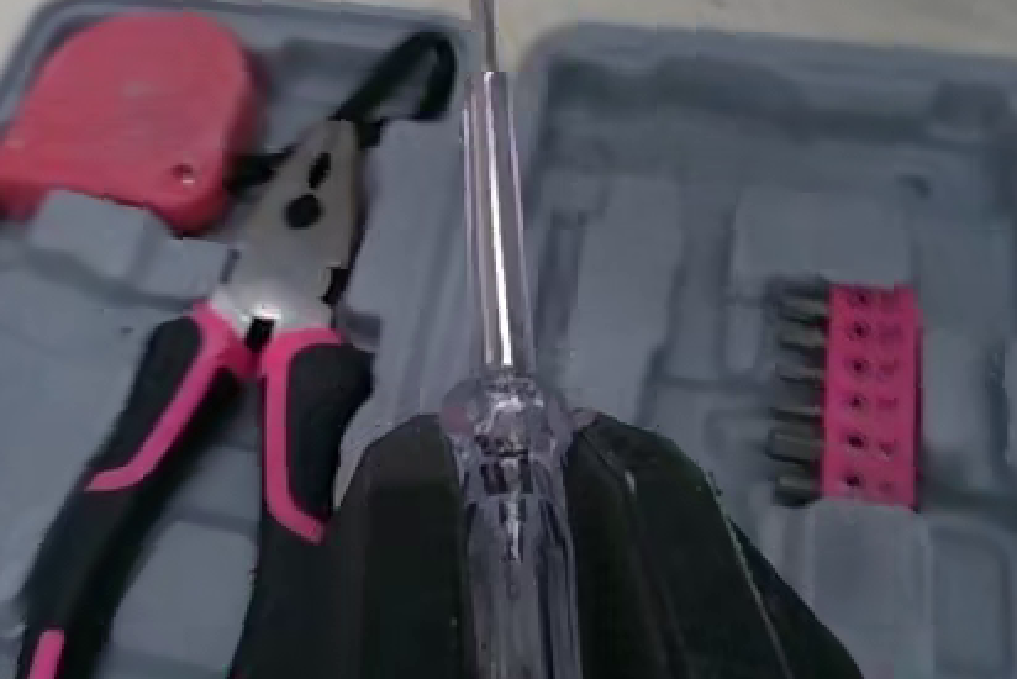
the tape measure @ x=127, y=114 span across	5.9 centimeters
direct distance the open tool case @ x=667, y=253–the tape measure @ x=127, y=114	12.7 centimeters
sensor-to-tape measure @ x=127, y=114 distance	22.6 centimeters
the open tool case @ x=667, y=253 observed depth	19.7 centimeters
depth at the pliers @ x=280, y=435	18.4 centimeters
